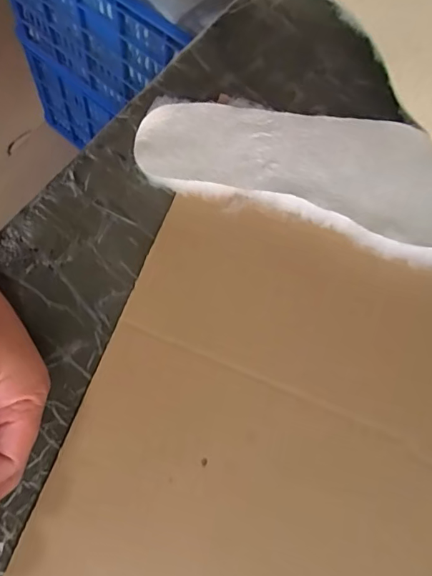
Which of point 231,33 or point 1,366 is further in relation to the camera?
point 231,33

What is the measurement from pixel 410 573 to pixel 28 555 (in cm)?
22.0

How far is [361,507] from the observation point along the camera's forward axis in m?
0.310

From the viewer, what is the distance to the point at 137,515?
0.297 m

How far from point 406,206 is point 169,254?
169 millimetres

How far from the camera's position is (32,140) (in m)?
1.268

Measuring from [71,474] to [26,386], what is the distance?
3.25 inches

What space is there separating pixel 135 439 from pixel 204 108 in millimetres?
241

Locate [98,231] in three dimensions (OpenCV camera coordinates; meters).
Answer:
(-0.090, -0.043, 0.345)

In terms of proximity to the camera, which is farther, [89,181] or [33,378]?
[89,181]

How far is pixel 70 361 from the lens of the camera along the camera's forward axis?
0.320m

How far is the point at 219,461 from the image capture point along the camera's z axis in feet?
1.018

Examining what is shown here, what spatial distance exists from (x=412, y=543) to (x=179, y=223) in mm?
243

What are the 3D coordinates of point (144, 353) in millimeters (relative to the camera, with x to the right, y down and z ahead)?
(-52, 43, 325)

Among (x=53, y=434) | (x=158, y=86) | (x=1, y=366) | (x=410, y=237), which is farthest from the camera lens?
(x=158, y=86)

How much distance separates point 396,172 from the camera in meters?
0.364

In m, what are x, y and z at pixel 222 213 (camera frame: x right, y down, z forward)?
(0.001, -0.055, 0.345)

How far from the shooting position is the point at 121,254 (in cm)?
34.2

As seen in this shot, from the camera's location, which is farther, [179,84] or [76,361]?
[179,84]

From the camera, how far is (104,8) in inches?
28.18

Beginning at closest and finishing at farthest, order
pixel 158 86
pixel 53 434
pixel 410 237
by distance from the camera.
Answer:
pixel 53 434 → pixel 410 237 → pixel 158 86

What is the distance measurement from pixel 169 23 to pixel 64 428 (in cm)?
56.3

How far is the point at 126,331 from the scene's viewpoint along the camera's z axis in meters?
0.326
